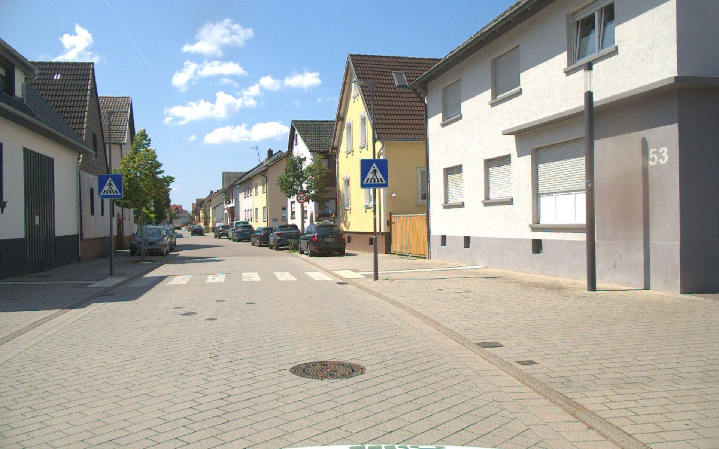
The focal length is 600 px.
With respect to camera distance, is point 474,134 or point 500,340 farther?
point 474,134

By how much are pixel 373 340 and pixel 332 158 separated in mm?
35997

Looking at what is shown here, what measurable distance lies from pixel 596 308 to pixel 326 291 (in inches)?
241

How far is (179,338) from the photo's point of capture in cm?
818

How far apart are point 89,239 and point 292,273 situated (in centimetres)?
1381

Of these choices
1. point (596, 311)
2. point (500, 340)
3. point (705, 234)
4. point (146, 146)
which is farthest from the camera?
point (146, 146)

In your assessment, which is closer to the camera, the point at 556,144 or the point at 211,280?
the point at 556,144

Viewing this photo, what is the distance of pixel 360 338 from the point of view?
26.5ft

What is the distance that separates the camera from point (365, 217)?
102ft

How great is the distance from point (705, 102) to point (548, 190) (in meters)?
5.07

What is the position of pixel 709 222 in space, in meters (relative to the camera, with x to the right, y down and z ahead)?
(6.50, 0.04, 11.41)

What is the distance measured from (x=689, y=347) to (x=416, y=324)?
12.0 ft

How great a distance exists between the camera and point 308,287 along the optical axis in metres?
14.7

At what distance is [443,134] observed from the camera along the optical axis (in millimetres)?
22507

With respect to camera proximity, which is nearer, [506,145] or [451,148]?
[506,145]

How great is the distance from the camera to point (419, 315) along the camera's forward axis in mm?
9970

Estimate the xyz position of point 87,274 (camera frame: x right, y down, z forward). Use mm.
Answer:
(-9209, 1702, 20068)

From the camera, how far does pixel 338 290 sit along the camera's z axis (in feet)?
45.5

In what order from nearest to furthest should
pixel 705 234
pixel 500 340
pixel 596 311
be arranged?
pixel 500 340
pixel 596 311
pixel 705 234

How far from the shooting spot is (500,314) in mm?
9728

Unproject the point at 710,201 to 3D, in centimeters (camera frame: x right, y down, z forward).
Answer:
(651, -35, 1141)

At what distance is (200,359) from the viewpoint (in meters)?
6.87

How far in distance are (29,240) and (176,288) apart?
8111 millimetres
